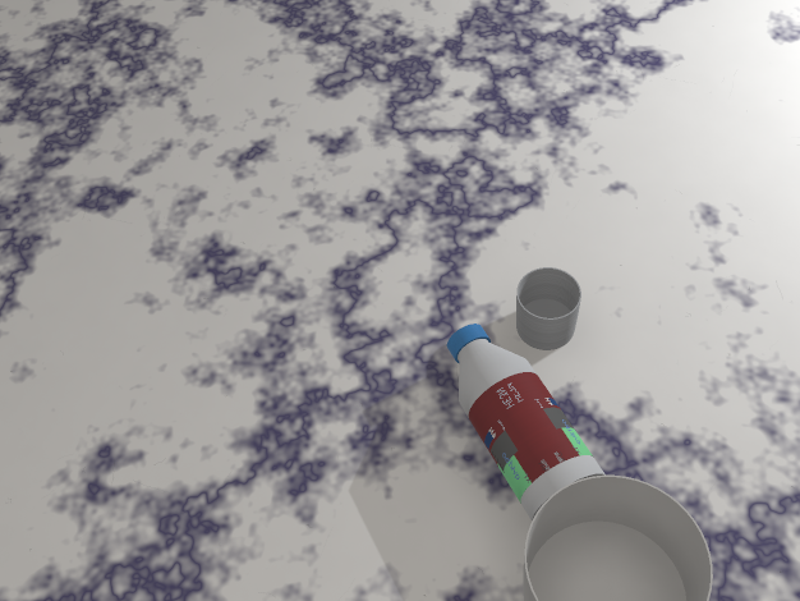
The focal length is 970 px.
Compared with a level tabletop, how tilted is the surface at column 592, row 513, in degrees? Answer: 87 deg
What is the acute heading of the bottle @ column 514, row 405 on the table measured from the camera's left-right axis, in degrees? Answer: 64 deg
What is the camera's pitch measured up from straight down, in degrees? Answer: 35 deg
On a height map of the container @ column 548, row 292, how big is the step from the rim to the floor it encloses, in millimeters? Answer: 39 mm
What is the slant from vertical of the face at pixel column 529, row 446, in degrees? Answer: 67 deg
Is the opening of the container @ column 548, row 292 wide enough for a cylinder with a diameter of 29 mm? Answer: yes
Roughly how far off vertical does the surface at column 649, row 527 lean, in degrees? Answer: 3 deg
